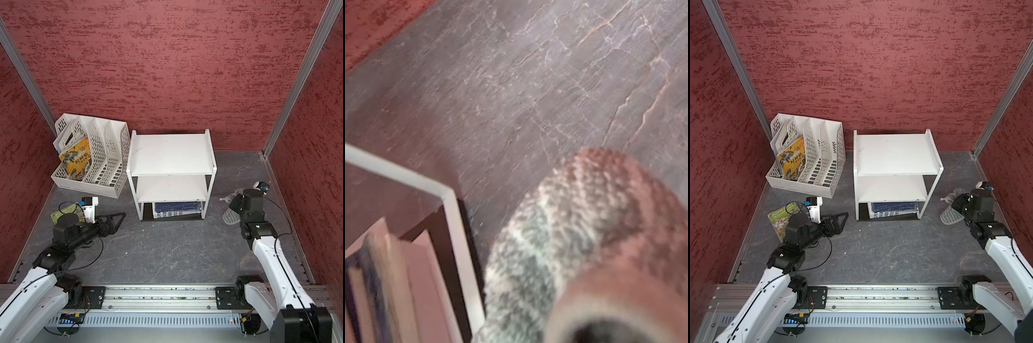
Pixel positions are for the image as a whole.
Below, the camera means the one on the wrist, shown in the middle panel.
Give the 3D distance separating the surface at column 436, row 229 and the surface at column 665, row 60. about 22 centimeters
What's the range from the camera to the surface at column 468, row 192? about 37 centimeters
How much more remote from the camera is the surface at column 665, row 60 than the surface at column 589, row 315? about 22 centimeters
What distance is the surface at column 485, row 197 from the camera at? about 36 centimeters
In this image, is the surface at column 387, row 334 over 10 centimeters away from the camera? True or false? true
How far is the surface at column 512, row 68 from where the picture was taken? about 39 centimeters
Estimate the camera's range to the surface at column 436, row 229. about 37 centimeters
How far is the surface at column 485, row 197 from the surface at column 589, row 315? about 29 centimeters
